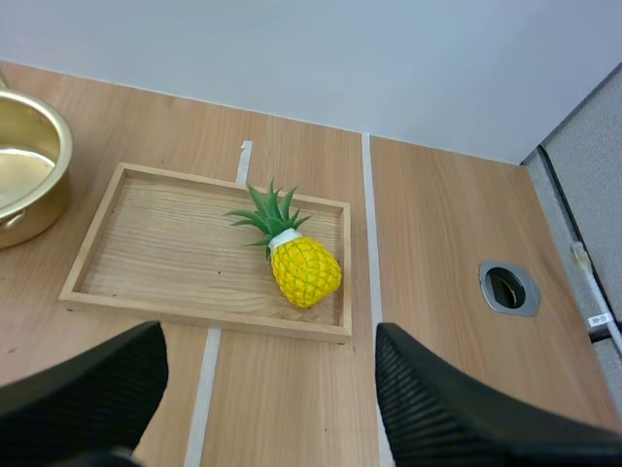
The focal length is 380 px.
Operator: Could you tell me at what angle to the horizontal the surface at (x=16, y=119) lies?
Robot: 88 deg
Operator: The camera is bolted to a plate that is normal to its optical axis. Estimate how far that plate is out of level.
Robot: 34 deg
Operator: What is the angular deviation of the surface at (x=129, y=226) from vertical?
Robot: 90 deg
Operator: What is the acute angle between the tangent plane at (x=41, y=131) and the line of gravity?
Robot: 7 deg
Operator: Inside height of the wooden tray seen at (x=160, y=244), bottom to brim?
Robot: 1.5 centimetres
